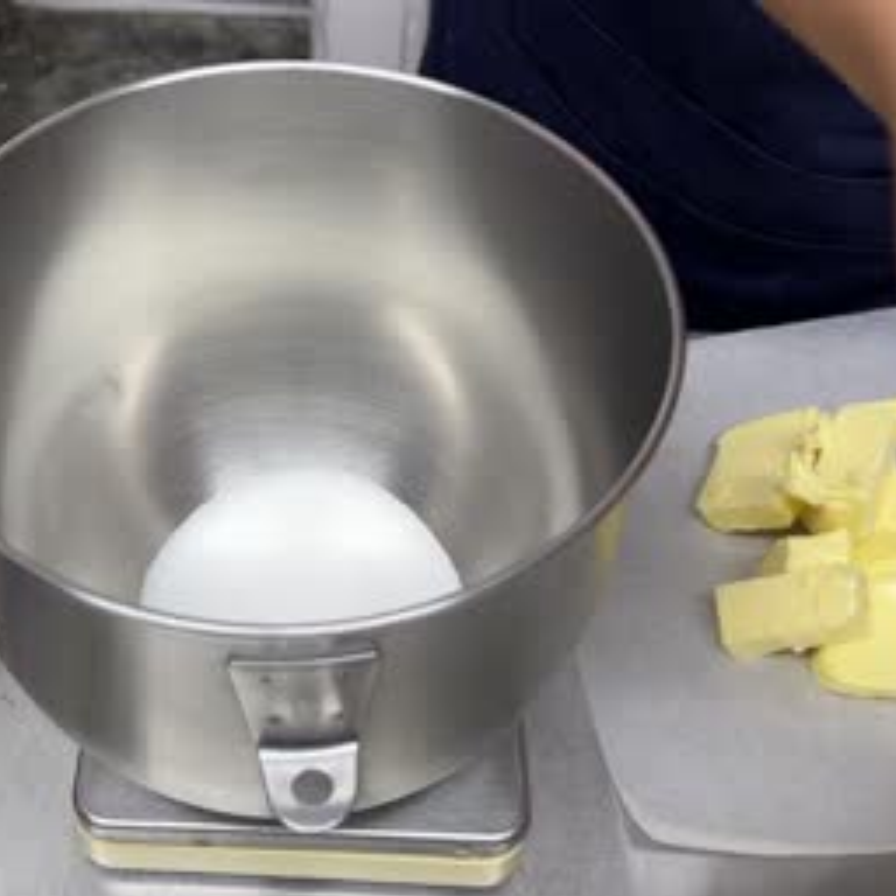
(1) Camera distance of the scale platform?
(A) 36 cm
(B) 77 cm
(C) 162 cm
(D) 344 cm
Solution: B
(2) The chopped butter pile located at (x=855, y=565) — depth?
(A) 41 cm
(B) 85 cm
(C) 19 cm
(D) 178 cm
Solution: B
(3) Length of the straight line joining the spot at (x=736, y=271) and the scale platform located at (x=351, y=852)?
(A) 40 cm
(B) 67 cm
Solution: A
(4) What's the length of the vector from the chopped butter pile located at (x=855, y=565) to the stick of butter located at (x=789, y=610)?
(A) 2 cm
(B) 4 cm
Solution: B
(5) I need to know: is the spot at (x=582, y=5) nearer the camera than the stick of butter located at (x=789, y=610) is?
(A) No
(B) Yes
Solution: A
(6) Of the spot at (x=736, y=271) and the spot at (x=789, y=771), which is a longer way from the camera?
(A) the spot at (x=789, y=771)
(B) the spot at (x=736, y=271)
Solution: B
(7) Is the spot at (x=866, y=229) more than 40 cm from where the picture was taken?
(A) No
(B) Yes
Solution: B
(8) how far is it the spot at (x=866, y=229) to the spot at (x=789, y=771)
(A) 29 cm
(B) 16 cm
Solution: A
